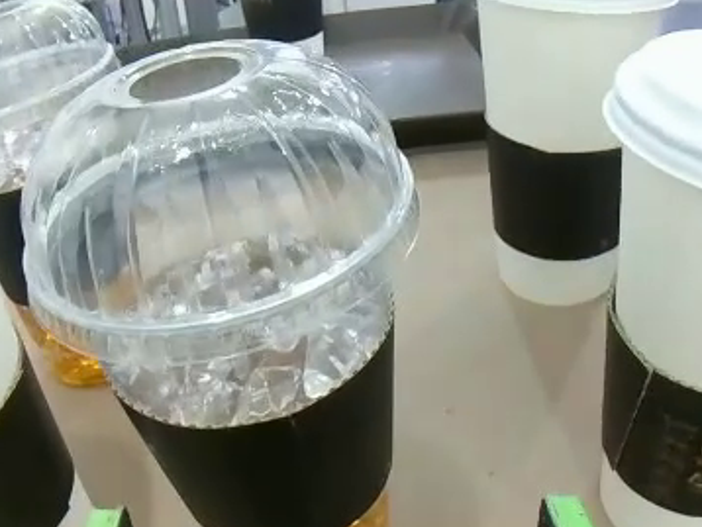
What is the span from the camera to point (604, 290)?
1.129 feet

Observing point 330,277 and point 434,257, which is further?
point 434,257

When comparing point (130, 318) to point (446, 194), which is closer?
point (130, 318)

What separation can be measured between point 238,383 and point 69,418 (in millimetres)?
208

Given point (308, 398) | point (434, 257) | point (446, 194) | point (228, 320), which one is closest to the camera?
point (228, 320)

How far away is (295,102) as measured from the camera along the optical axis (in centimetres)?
13.9

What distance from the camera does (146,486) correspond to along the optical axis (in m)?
0.276

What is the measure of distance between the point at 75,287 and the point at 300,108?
0.185 ft

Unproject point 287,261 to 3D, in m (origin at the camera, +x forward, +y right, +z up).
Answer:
(0.131, -0.012, 0.000)

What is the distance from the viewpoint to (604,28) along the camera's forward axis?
0.811 feet

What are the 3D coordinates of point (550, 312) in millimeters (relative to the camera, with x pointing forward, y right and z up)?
(338, 97, -24)

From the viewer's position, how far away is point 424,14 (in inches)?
27.51

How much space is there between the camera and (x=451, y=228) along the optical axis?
40.8 cm

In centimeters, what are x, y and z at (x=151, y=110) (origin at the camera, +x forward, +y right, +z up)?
(13.4, -3.9, 3.0)

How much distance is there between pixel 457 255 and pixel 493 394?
0.106 m

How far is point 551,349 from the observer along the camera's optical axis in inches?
12.49

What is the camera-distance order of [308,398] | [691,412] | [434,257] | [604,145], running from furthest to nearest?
[434,257], [604,145], [691,412], [308,398]

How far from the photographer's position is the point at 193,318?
12.6 centimetres

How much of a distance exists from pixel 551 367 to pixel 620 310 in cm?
12.0

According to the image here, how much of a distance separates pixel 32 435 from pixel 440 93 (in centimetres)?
44.8

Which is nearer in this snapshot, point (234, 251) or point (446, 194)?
point (234, 251)

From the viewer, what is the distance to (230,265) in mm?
128

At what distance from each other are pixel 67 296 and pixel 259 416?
0.048m
